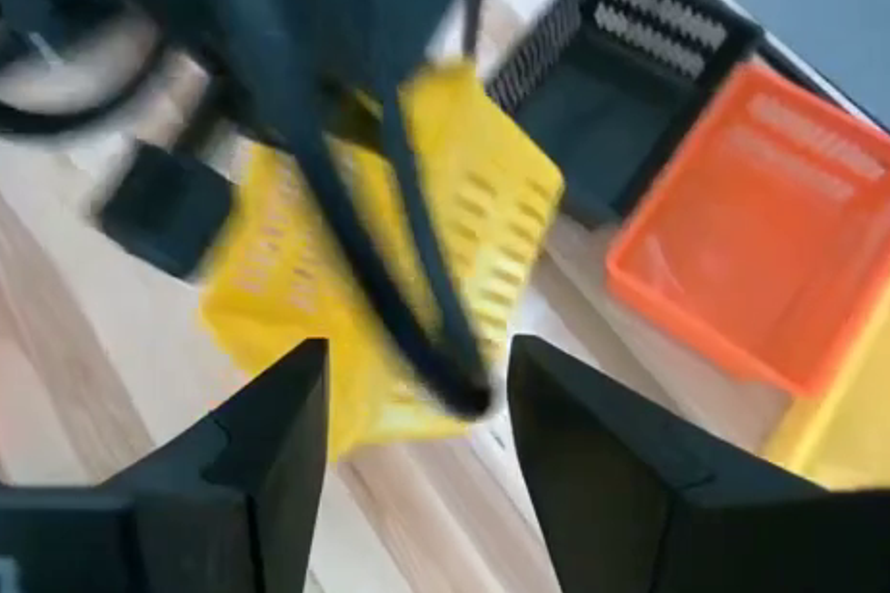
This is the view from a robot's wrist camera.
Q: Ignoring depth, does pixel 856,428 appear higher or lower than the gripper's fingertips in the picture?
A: Lower
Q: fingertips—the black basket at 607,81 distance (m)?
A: Roughly 0.370 meters
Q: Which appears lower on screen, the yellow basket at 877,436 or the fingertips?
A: The yellow basket at 877,436
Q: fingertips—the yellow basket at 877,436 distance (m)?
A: Roughly 0.364 meters
